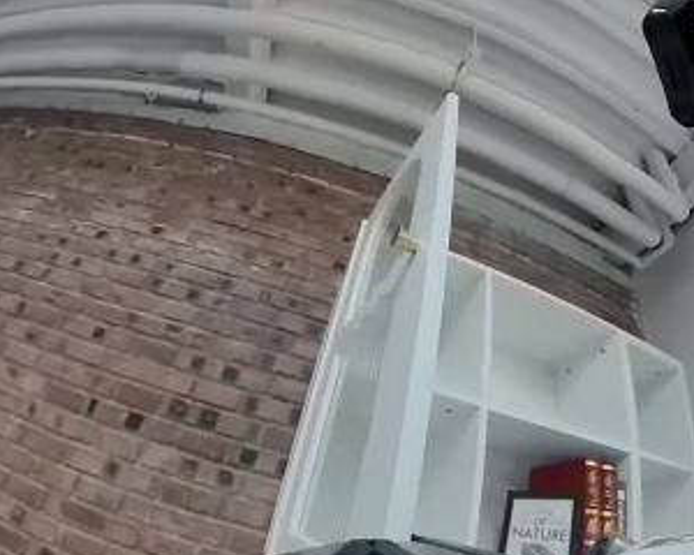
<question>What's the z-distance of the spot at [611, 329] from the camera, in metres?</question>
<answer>0.744 m from the camera.</answer>
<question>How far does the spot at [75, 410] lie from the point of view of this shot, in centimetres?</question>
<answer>The camera is 65.7 cm from the spot at [75, 410].</answer>
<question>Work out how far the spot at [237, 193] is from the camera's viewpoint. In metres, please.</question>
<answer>Roughly 1.162 m from the viewpoint.</answer>
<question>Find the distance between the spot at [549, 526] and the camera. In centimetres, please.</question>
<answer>Somewhere near 47.5 cm.</answer>
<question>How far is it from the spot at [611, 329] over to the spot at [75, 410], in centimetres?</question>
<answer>I'd say 131.7 cm.</answer>
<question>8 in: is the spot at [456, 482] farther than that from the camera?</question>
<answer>Yep.</answer>
